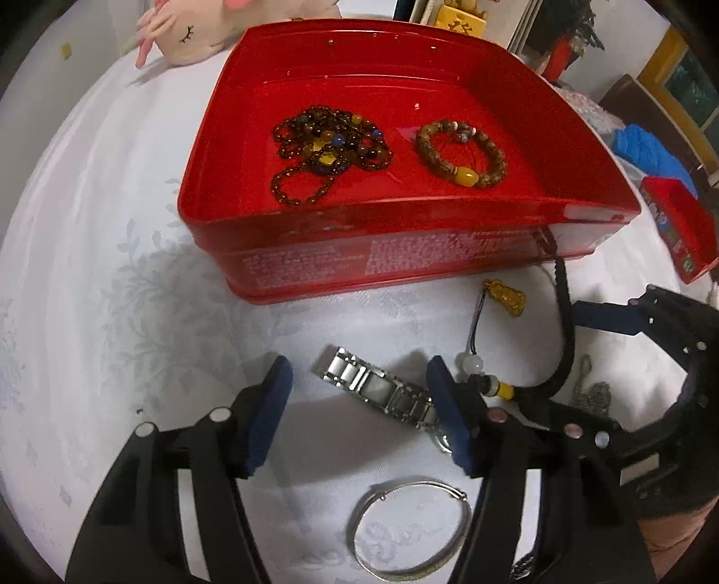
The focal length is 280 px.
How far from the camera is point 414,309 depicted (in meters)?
0.134

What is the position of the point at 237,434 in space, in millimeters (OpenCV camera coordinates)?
(-37, 41, 69)

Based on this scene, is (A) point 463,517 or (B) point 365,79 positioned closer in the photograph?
(A) point 463,517

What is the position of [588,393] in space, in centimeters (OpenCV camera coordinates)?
(14.9, 6.4, 12.7)

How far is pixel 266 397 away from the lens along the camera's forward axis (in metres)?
0.087

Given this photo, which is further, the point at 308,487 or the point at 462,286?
the point at 462,286

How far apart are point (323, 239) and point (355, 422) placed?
80 mm

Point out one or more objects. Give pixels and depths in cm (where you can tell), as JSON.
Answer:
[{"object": "metal-band watch", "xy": [377, 391]}, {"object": "small red carton", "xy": [678, 224]}, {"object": "red tin box", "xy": [314, 265], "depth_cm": 9.8}, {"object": "pink plush toy", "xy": [193, 27]}, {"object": "brown bead bracelet", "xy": [460, 152]}, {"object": "silver bangle", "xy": [409, 526]}]

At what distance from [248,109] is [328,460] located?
24.3 centimetres

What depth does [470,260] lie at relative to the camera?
0.124 meters

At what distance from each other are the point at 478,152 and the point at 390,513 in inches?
9.54

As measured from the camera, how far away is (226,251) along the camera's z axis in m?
0.078

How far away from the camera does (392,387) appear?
0.391 ft

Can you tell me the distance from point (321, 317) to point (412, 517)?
109mm

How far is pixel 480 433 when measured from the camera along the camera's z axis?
71 mm

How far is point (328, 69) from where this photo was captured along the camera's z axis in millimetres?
197

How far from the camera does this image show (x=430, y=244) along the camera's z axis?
0.100m

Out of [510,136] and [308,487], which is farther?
[510,136]
